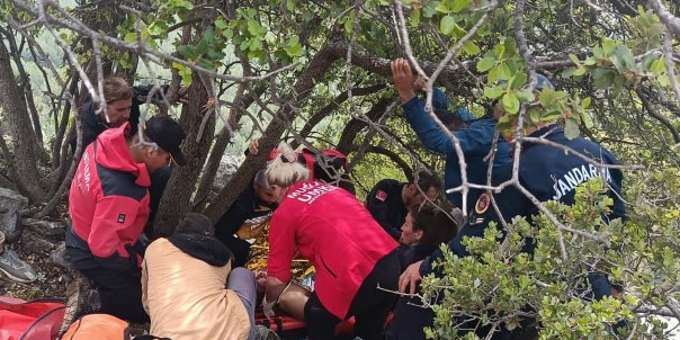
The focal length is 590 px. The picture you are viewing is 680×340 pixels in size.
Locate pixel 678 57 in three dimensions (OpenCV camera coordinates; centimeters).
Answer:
(113, -37, 211)

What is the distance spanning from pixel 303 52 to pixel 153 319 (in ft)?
5.52

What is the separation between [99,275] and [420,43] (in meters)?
2.51

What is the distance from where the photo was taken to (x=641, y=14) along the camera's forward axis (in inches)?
75.8

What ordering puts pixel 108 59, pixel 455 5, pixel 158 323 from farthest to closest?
pixel 108 59, pixel 158 323, pixel 455 5

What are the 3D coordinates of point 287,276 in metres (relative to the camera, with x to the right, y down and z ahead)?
(-0.34, 0.68, 3.74)

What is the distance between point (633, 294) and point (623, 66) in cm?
97

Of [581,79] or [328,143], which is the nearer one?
[581,79]

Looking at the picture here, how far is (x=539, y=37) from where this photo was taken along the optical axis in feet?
12.6

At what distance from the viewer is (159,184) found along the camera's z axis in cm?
452

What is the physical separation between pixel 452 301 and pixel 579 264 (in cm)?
50

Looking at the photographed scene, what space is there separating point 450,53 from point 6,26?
3.81 meters

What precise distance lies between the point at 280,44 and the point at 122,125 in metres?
1.50

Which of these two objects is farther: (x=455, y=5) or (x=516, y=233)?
(x=516, y=233)

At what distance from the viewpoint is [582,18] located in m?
3.69

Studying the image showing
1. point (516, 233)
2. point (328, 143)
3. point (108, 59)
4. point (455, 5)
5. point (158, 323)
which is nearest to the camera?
point (455, 5)

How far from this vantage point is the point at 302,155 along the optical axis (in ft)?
14.2

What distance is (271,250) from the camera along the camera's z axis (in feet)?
12.1

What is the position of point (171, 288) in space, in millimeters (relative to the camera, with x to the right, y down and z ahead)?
(-952, 670, 3246)

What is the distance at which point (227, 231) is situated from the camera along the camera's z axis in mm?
4590

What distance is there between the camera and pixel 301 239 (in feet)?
12.0

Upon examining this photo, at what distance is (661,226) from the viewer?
2.27 meters

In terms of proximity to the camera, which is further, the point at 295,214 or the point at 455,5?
the point at 295,214
